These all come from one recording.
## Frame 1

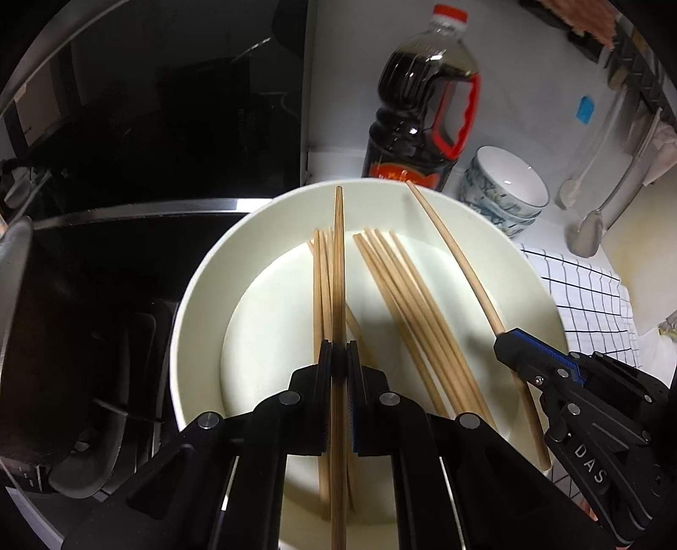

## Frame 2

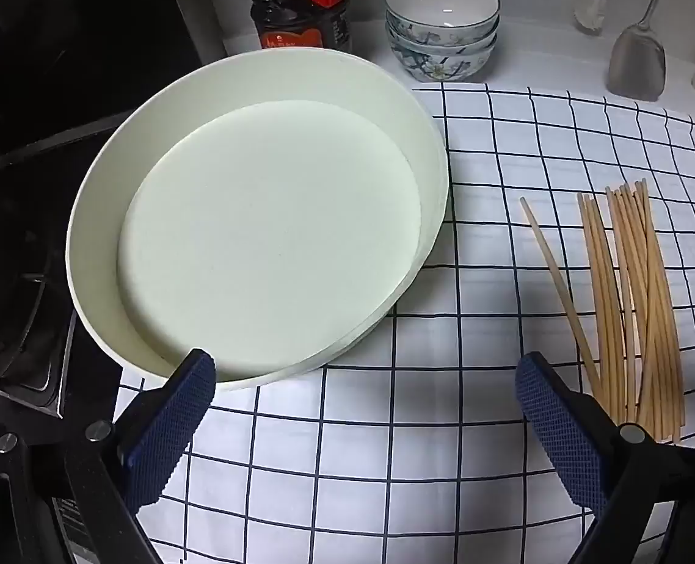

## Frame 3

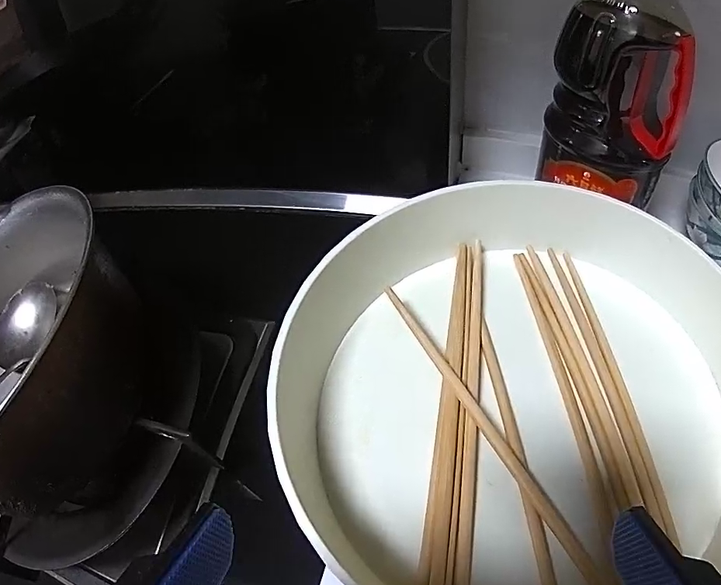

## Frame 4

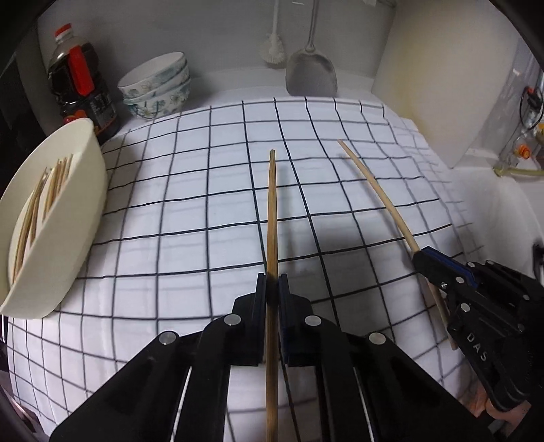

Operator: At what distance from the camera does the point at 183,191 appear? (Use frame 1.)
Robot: 10.7 in
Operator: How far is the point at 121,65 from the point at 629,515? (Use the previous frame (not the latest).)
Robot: 19.1 in
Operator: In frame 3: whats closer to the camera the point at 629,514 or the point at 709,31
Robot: The point at 629,514
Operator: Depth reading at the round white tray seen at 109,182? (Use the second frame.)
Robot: 10.9 in
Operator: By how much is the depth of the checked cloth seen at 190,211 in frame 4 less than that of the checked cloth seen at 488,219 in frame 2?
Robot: 3.8 in
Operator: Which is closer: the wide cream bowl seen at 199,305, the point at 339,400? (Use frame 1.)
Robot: The point at 339,400
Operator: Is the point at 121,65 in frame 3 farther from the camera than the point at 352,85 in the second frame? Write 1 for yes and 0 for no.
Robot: 1
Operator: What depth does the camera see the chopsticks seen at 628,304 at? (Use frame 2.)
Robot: 9.6 in
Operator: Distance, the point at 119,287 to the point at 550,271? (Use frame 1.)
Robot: 22.1 in
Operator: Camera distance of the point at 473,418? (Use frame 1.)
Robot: 2.5 in
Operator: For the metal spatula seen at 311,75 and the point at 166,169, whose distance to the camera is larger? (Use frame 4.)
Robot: The metal spatula seen at 311,75
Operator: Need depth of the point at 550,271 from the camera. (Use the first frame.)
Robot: 11.3 in
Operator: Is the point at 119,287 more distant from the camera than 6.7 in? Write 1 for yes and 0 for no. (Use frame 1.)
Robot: 1
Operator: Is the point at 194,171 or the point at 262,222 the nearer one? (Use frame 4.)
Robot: The point at 262,222
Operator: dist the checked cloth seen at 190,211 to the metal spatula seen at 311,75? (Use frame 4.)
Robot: 11.0 in
